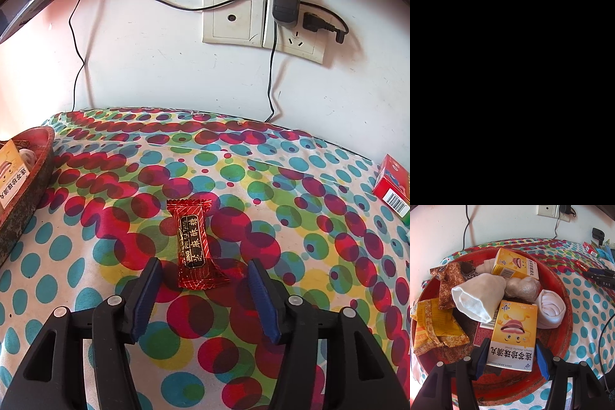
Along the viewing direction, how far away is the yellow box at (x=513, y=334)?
That's 4.2 in.
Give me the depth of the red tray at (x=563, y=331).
5.0 in.
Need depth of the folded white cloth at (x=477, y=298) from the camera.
Looks like 4.1 in.
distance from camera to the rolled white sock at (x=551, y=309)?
Its depth is about 4.8 in.
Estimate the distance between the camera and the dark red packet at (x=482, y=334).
Looks like 5.0 in.
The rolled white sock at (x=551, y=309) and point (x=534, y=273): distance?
Best guess: 3.4 in.
